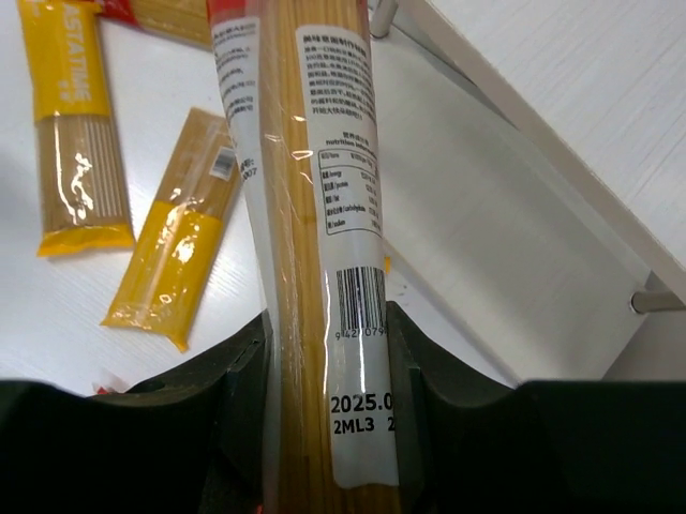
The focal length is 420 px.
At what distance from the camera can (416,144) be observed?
498 millimetres

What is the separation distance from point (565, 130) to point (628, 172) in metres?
0.04

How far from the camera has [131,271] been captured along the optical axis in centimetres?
46.1

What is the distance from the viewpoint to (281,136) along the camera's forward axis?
13.8 centimetres

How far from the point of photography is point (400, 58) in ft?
1.69

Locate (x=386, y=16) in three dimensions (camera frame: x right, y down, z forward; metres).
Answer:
(0.038, -0.265, 0.465)

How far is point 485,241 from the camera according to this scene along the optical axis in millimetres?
493

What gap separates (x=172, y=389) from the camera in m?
0.07

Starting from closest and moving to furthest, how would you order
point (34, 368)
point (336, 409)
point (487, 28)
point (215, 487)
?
point (215, 487) → point (336, 409) → point (487, 28) → point (34, 368)

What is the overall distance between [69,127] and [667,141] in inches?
21.34

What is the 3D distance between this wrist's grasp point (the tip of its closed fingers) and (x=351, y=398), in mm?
38

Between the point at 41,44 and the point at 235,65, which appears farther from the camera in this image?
the point at 41,44

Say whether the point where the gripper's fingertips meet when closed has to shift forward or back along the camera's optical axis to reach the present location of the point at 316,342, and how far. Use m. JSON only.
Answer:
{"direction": "back", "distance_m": 0.026}

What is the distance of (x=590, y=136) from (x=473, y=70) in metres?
0.06

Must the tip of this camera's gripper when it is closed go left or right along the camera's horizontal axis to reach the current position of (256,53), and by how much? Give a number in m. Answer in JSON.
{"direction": "left", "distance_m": 0.027}

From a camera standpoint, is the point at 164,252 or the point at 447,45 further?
the point at 164,252

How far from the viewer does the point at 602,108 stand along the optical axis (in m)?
0.20

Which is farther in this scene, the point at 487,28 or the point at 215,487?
the point at 487,28

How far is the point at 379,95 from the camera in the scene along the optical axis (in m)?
0.50

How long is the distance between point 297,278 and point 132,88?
19.79 inches

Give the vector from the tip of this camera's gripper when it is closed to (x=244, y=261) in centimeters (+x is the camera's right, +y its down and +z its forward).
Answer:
(-12.2, -1.0, 35.1)

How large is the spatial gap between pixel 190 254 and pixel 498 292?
1.165ft

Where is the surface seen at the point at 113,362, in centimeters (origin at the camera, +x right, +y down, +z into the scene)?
(-26.4, 11.9, 45.9)

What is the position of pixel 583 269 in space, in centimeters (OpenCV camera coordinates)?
(28.3, 1.9, 51.2)

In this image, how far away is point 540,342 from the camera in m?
0.48

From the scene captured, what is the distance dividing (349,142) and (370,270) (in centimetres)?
4.3

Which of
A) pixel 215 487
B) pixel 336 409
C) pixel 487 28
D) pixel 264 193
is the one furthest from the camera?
pixel 487 28
